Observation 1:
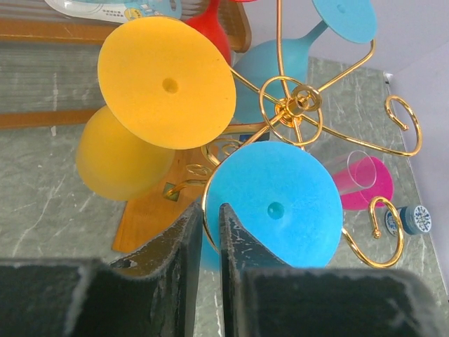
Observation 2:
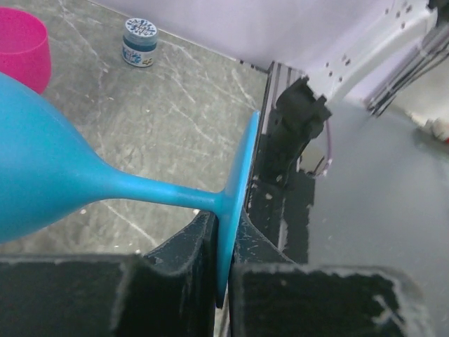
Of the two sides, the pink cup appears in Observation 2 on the left.
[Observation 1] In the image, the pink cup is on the right.
